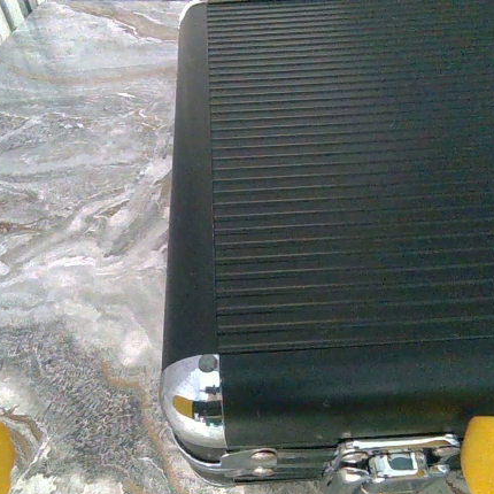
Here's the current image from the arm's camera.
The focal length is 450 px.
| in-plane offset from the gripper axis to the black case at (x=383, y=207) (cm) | 4.0 right, then 3.6 up |
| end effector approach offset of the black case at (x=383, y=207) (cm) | 5.0 |
